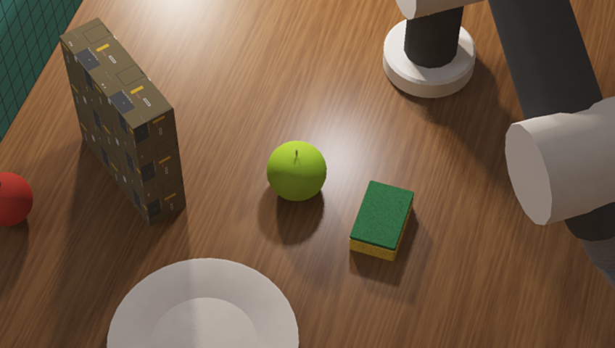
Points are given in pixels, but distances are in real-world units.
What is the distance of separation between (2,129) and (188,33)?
1.959 ft

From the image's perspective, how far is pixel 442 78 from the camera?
1688 mm

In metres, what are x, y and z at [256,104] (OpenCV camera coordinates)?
(-0.070, -0.094, 1.705)

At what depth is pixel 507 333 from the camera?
1506 mm

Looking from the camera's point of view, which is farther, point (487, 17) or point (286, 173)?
point (487, 17)

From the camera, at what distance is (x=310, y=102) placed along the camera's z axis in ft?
5.602

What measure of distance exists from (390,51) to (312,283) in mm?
364

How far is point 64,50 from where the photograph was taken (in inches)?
59.51

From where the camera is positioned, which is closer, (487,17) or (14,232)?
(14,232)

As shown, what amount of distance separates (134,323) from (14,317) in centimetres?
14.8

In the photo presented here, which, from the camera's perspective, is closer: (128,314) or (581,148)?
(581,148)

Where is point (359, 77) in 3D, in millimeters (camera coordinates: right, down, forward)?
(72, -134, 1734)

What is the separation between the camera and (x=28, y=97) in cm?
170.9

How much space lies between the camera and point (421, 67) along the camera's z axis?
66.88 inches

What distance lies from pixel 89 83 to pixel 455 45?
505 millimetres

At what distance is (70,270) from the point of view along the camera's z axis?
5.091 ft

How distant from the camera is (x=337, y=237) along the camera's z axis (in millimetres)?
1582
